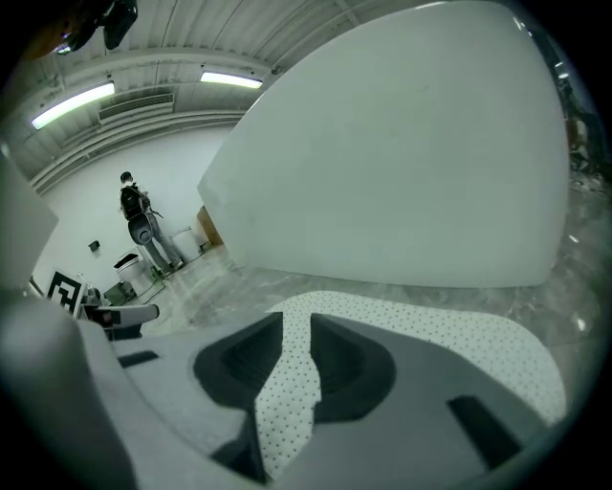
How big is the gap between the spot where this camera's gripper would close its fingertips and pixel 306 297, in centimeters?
31.0

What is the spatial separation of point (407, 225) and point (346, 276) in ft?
0.714

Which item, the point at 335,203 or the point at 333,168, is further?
the point at 335,203

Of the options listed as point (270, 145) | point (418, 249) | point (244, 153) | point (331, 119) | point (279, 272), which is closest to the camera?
point (331, 119)

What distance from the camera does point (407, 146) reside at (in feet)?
0.572

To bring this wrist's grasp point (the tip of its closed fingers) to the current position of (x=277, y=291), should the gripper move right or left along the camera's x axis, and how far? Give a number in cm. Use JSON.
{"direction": "left", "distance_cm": 7.1}

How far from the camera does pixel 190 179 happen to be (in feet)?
7.280

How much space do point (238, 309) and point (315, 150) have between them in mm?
523

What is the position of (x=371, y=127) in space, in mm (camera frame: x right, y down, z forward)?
(120, -195, 191)

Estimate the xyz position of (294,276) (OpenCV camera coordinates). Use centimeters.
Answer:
(-2.4, 12.3, 53.1)

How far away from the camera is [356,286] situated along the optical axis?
36.3 cm

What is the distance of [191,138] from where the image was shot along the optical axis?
82.26 inches

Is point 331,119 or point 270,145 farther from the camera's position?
point 270,145

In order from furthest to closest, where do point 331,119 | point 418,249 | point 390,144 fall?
point 418,249, point 331,119, point 390,144

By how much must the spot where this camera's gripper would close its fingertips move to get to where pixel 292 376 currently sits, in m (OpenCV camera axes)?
(-0.008, 0.189, 0.099)

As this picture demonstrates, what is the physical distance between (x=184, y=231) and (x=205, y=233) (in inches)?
32.03

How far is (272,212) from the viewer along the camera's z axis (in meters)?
0.448

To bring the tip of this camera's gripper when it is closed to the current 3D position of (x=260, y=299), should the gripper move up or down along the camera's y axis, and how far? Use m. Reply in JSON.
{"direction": "down", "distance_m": 0.140}

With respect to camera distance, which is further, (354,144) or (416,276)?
(416,276)

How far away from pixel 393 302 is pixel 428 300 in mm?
77

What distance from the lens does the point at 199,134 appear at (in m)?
2.179

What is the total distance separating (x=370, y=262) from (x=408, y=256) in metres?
0.090

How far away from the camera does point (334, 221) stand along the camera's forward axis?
33.3 cm

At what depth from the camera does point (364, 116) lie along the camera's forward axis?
0.185 meters

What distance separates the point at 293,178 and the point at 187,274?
4.768 ft

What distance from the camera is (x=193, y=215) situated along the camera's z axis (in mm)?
2320

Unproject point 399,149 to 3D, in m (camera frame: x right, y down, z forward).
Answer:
(0.162, -0.153, 0.185)
